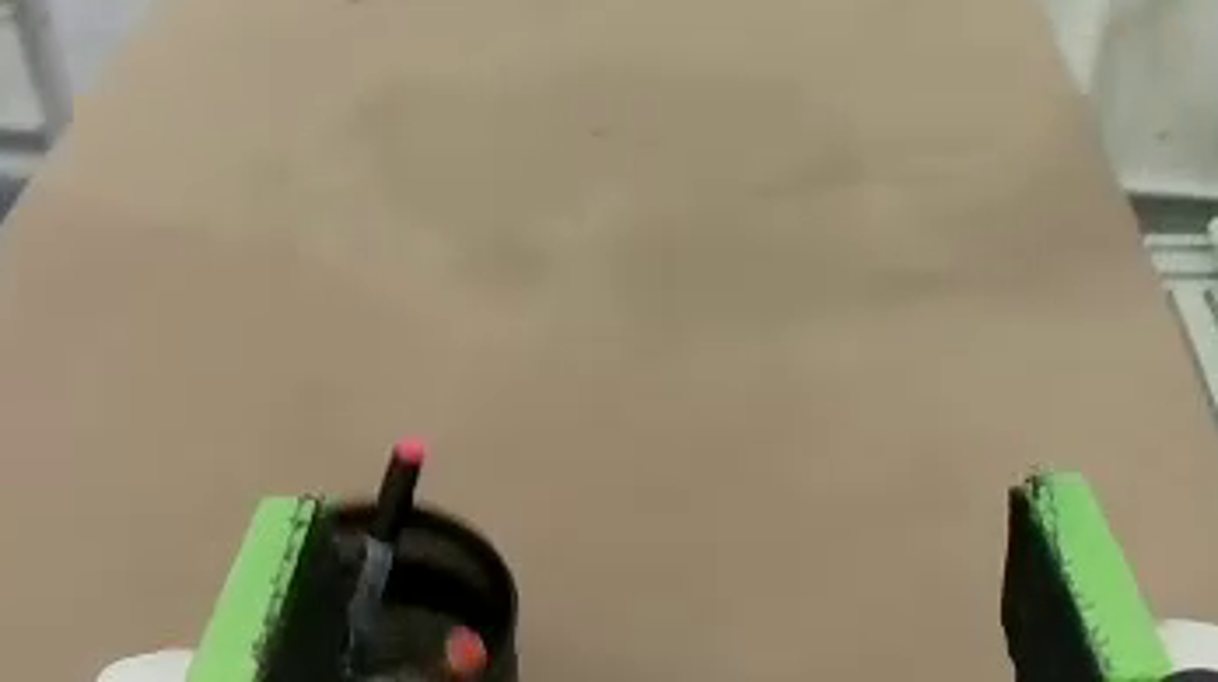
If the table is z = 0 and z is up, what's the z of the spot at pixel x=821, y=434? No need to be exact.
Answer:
0 cm.
